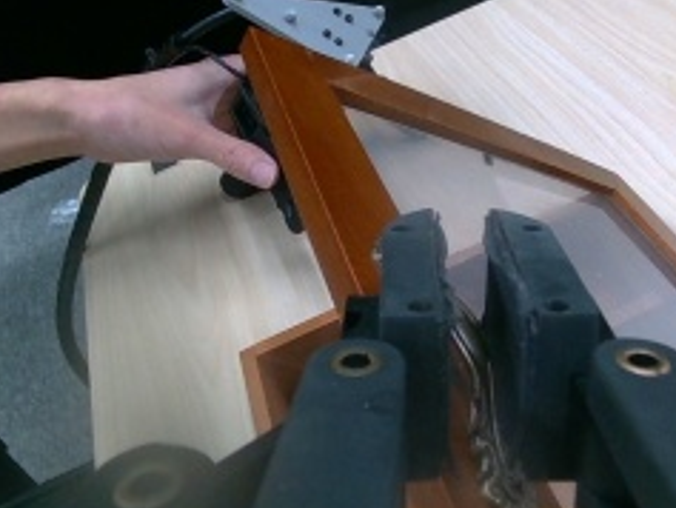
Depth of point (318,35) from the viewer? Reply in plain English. Roughly 321 millimetres.
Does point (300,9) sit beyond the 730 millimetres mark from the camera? No
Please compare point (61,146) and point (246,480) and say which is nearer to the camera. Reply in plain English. point (246,480)
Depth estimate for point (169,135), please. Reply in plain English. That's 360 millimetres.
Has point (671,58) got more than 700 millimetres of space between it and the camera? No
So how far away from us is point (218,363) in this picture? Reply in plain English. The camera is 371 millimetres from point (218,363).
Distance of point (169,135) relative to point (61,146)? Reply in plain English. Close to 71 millimetres.
